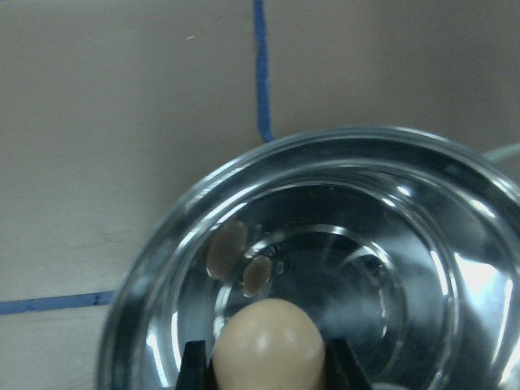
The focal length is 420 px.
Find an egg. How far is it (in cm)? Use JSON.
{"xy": [269, 349], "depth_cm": 14.0}
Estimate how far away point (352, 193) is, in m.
0.257
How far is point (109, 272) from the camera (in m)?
0.299
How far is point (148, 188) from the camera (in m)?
0.296
